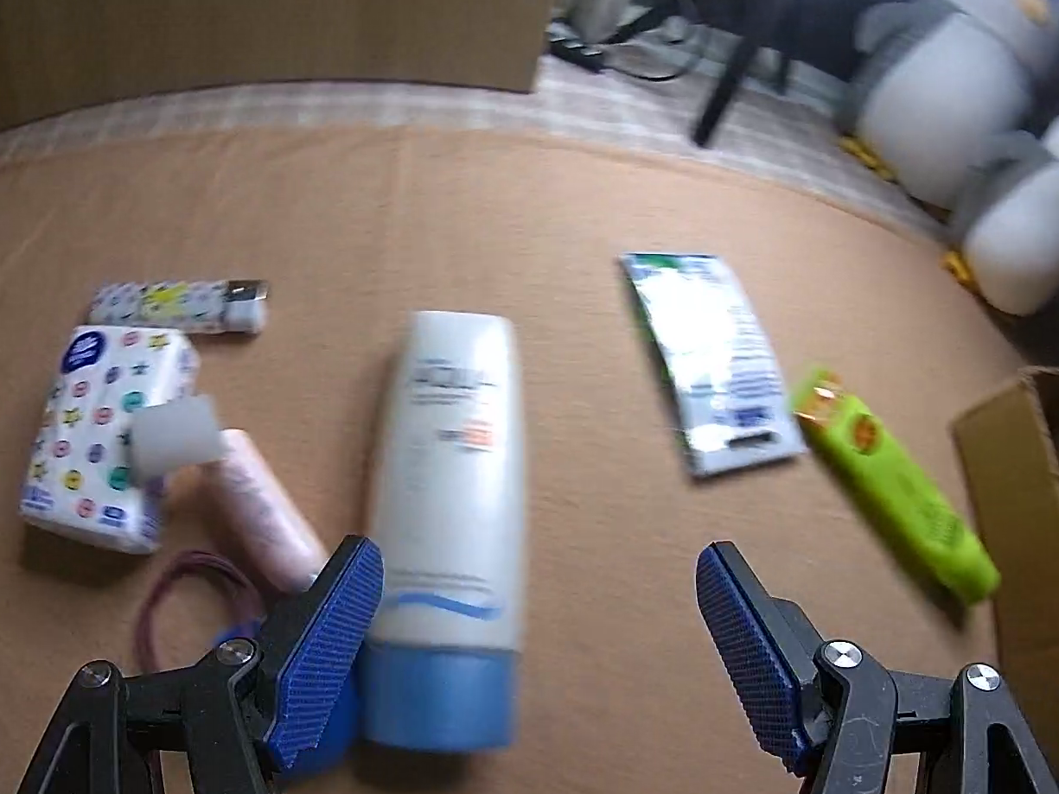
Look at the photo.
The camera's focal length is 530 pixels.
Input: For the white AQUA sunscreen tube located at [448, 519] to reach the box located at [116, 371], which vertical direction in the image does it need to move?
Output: up
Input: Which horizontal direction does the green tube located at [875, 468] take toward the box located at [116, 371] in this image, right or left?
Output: left
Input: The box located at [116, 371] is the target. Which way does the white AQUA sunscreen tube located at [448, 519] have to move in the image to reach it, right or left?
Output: left
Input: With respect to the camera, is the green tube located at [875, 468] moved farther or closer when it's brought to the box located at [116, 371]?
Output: closer
